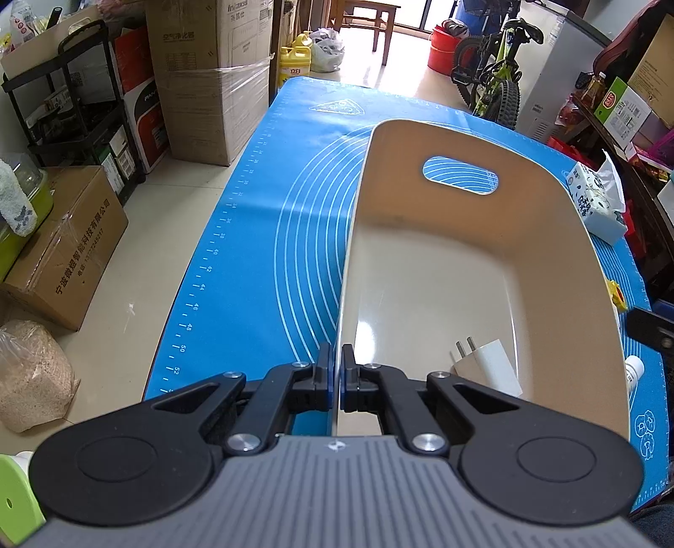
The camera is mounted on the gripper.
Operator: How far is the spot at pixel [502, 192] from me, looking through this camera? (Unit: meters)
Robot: ~0.282 meters
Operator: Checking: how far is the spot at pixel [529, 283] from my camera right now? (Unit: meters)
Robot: ~0.280 meters
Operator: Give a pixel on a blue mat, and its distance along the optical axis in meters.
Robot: [261, 236], 0.297 meters
